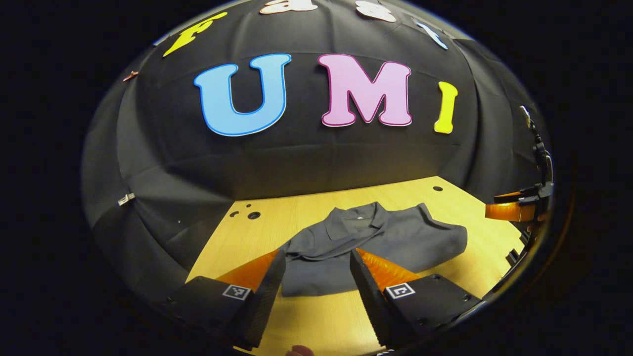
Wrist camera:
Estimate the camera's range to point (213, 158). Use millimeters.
469 millimetres
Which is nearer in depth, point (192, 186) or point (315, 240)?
Point (315, 240)
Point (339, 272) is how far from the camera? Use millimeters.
313 millimetres
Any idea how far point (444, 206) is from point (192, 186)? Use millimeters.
1010 millimetres
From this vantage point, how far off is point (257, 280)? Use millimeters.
88 millimetres
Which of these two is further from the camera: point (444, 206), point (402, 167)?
Point (402, 167)
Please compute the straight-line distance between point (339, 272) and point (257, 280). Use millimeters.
294 millimetres
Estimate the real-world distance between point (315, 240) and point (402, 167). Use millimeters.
511 millimetres
